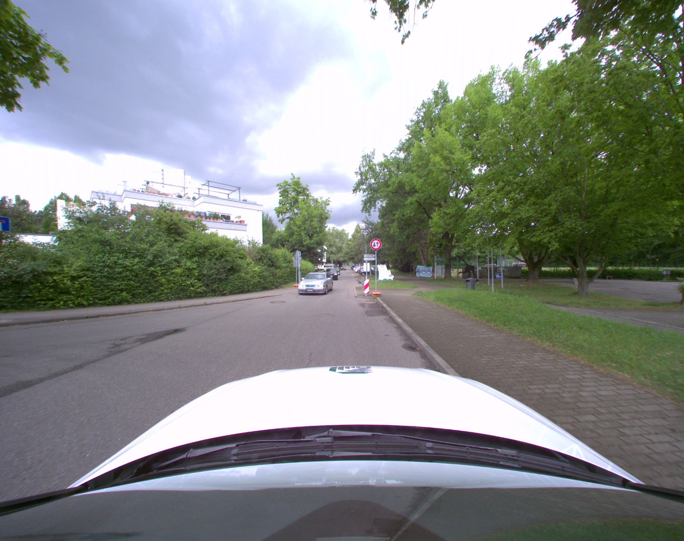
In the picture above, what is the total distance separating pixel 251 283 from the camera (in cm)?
1600

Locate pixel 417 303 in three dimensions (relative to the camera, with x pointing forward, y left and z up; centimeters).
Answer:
(983, -272, -132)

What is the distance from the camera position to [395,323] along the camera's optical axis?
7.07 metres

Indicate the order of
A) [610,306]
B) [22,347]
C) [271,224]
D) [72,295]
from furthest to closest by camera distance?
[271,224] → [610,306] → [72,295] → [22,347]

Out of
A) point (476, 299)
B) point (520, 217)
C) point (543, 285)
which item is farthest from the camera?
point (543, 285)

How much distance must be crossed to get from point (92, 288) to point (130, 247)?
6.47ft

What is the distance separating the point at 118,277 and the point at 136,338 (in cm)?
626

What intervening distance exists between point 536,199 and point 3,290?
80.8 feet

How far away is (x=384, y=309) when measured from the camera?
9.53 m

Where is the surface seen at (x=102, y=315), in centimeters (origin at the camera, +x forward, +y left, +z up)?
(841, 803, -151)

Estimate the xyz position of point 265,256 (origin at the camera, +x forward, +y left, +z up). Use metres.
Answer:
(18.06, 5.72, 0.89)

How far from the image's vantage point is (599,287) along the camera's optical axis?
19.4 meters

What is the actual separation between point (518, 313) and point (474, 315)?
3.32 ft

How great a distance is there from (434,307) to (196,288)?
442 inches

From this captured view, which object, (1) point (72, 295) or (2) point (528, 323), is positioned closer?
(2) point (528, 323)

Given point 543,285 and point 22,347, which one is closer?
point 22,347

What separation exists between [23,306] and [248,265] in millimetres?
9111

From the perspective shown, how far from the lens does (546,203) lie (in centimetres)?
1379

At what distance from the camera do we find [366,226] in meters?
30.5

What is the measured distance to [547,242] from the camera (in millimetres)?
15096

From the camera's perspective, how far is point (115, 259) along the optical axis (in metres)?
10.0

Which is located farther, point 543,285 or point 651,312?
point 543,285

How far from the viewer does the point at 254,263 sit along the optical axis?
1721 cm
